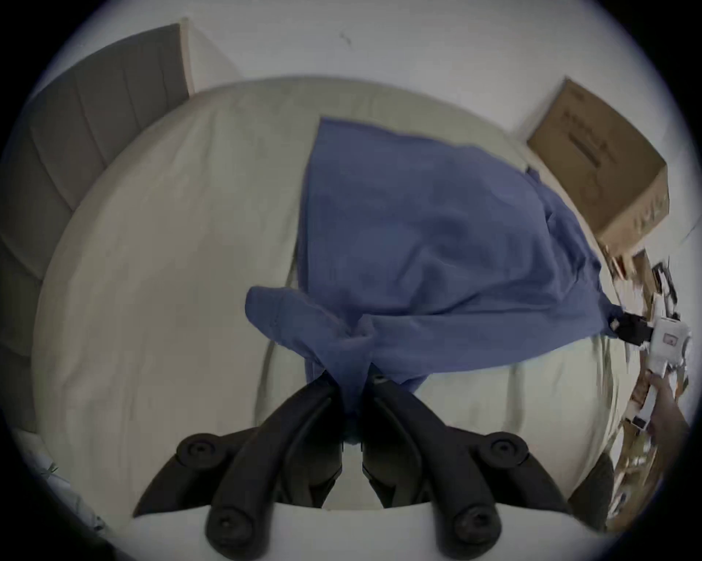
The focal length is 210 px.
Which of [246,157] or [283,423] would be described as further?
[246,157]

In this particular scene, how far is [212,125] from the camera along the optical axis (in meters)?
0.22

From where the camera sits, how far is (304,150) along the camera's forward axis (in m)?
0.20

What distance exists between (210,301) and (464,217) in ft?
0.77

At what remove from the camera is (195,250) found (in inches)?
5.08

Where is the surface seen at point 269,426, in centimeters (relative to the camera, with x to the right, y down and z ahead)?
(-2.8, 5.0, 5.7)

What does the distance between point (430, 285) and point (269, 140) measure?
0.792ft

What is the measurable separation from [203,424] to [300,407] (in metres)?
0.08

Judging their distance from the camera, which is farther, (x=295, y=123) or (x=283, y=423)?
(x=295, y=123)

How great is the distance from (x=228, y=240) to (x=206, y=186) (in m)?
0.08

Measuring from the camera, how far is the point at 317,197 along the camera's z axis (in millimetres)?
171

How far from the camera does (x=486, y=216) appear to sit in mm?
196

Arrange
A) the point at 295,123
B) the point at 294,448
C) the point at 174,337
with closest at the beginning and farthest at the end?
the point at 294,448
the point at 174,337
the point at 295,123

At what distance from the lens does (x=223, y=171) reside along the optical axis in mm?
169

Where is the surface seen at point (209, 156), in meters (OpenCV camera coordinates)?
(-0.167, -0.147, 0.179)

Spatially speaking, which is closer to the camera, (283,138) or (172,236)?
(172,236)

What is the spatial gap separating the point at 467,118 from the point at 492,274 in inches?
20.61

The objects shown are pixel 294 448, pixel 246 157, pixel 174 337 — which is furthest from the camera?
pixel 246 157

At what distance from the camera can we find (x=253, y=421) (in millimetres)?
91

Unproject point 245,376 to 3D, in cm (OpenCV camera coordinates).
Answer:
(-6.1, 5.5, 10.2)

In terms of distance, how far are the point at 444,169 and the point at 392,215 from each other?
11.0 centimetres

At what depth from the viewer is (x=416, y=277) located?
170 mm

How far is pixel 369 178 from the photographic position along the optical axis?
185 mm
